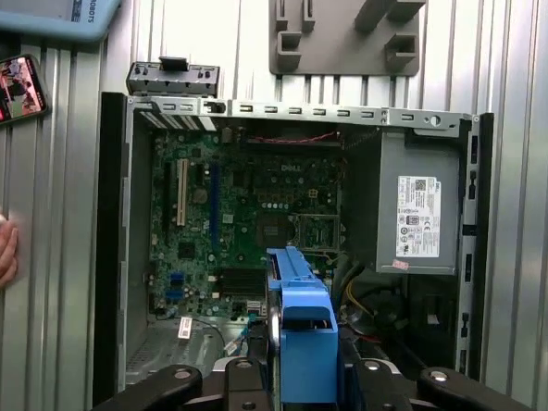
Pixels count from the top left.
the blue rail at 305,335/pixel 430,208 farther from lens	Pixel 430,208
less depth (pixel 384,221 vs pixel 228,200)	Pixel 384,221
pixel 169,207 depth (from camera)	47.6 cm
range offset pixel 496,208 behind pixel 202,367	14.1 cm
